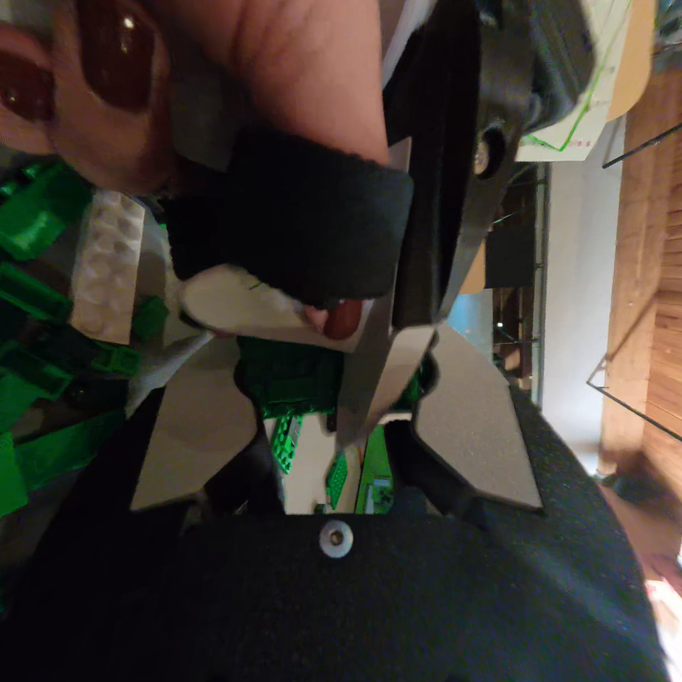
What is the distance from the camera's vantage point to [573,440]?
3704 mm

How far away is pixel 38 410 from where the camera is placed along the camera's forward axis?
7.0cm

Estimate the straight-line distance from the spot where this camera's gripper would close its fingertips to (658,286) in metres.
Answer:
4.462

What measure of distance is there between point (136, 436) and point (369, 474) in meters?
0.439

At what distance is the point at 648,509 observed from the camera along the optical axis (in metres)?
3.214

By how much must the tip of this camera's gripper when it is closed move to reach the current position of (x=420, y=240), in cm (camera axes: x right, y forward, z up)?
(1.9, -8.1, 1.3)

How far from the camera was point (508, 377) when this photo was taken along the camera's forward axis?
3.684 meters

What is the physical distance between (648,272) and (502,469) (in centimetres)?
449.9

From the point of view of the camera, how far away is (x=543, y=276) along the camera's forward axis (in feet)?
11.047

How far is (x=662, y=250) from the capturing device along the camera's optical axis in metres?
2.939

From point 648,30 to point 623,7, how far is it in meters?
0.052

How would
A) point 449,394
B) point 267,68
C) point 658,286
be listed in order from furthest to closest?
point 658,286 → point 449,394 → point 267,68

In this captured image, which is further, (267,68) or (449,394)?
(449,394)

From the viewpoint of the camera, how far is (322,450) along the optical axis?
0.943 ft

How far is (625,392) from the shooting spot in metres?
3.369

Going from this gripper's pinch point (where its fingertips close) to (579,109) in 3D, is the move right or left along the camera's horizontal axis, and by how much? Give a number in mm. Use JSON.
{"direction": "right", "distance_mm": 273}

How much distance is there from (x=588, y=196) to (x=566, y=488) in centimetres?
430.9

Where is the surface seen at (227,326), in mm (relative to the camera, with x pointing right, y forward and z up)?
(-26, 66, 3)

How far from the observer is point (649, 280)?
10.100ft

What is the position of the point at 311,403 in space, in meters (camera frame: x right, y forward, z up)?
(-0.010, 0.101, -0.022)

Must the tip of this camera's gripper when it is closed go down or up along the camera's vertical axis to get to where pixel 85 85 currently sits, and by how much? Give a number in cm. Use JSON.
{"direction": "up", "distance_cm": 2.9}

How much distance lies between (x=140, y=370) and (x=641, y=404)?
16.031 feet

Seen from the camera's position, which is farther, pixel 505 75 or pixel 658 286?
pixel 658 286

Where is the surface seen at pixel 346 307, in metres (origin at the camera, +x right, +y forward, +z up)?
(0.001, 0.070, 0.008)

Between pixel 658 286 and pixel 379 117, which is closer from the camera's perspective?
pixel 379 117

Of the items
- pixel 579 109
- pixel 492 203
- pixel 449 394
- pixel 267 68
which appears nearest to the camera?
pixel 267 68

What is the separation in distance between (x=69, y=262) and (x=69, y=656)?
0.281 ft
